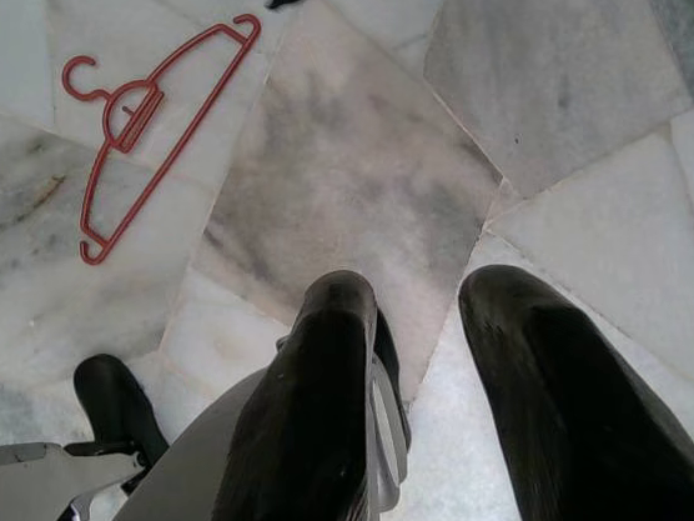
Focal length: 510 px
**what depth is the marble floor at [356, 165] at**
about 619 mm

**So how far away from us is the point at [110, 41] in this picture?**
about 634 mm

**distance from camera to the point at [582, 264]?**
about 607 mm

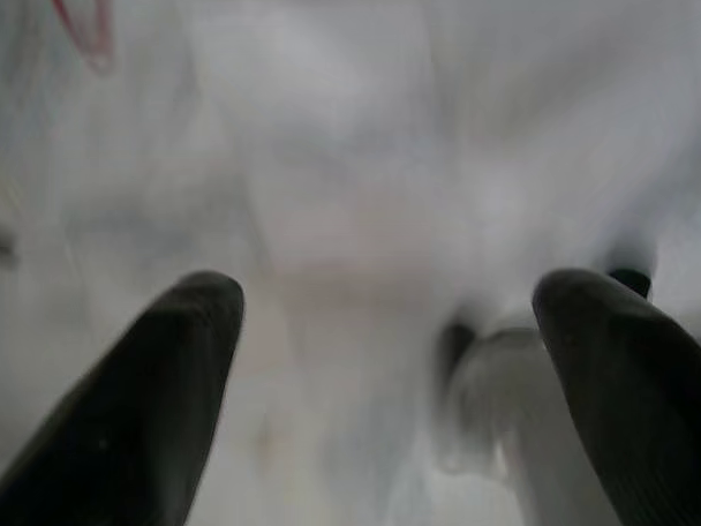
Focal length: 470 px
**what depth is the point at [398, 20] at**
about 553 mm

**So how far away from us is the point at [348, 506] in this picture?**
about 657 mm

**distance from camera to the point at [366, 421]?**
about 632 mm

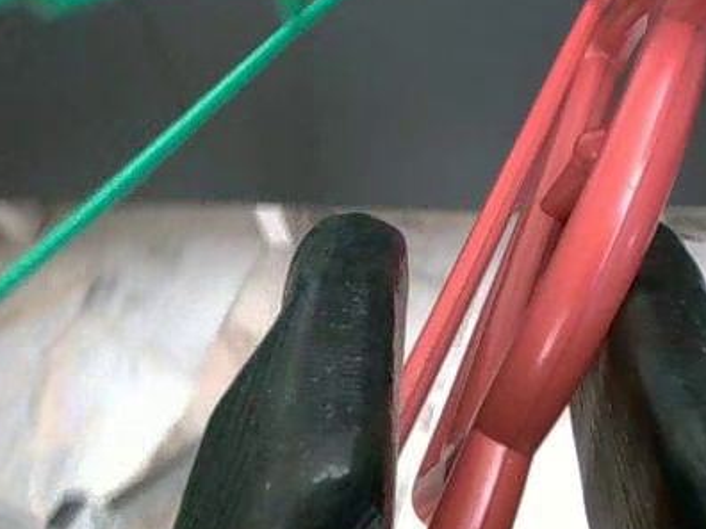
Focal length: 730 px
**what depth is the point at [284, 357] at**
about 66 mm

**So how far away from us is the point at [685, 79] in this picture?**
about 64 mm

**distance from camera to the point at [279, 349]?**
about 68 mm

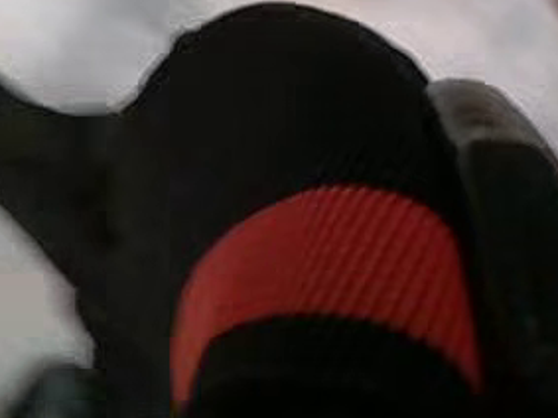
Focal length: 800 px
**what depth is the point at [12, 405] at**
about 625 mm

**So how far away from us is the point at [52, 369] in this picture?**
about 628 mm

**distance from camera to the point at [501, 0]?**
about 725 mm

